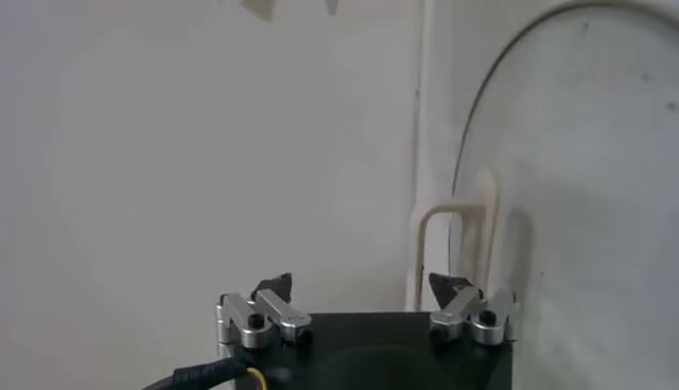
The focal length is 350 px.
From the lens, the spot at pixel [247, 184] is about 61cm away.
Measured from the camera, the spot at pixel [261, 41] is 56cm away.
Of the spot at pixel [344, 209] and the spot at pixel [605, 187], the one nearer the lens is the spot at pixel [605, 187].
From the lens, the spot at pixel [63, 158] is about 61cm away.
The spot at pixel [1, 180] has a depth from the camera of 62cm.
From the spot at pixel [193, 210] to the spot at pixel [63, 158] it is 25cm.
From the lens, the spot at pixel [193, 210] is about 62cm away.
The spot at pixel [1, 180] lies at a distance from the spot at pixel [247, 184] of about 45cm.
